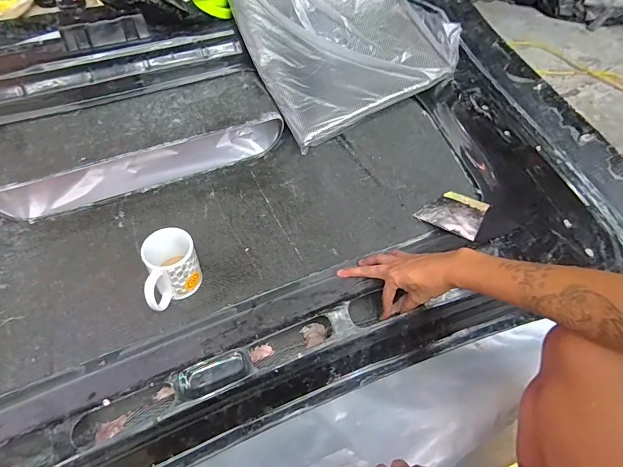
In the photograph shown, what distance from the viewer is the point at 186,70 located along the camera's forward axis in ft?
2.65

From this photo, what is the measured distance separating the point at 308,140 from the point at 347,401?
49.6 centimetres

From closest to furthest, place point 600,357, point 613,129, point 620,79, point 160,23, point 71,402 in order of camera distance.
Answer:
point 600,357 → point 71,402 → point 160,23 → point 613,129 → point 620,79

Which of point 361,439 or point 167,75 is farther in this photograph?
point 167,75

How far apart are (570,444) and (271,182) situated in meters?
0.62

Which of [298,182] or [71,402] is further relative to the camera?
[298,182]

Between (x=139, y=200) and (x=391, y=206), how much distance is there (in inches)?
19.96

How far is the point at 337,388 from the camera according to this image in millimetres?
579

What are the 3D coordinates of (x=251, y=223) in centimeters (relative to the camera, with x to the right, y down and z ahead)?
(-12.1, -2.1, 74.4)

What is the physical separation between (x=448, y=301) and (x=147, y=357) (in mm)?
467

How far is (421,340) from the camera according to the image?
62.4 centimetres

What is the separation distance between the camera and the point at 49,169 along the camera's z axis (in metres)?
0.66

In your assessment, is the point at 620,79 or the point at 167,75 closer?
the point at 167,75

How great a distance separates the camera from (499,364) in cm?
61.4

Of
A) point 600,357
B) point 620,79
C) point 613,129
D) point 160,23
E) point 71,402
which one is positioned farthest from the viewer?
point 620,79

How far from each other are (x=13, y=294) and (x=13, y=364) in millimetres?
128

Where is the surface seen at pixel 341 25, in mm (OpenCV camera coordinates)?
(66, -476, 858)

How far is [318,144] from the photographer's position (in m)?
0.79

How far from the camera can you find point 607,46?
177.1cm

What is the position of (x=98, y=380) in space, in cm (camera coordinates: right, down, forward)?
(-29.7, 20.4, 51.0)

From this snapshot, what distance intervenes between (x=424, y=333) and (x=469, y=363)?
0.08 meters

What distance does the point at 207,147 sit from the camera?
82.8cm

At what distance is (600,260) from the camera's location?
696 mm
